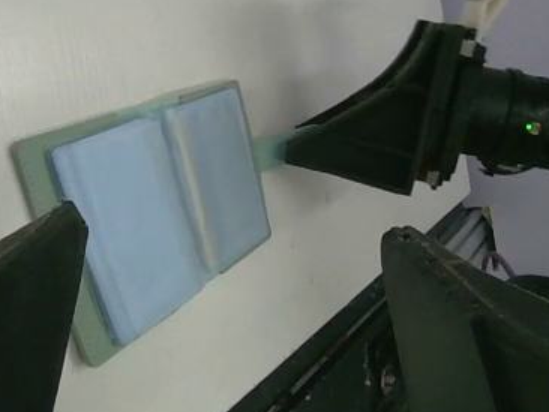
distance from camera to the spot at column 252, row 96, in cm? around 38.0 cm
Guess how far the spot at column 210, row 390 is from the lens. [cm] around 33.2 cm
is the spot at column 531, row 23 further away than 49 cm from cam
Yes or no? yes
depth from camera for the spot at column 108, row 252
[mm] around 264 mm
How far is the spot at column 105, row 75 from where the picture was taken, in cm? around 27.8 cm
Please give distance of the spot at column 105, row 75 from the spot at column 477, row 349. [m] around 0.234 m
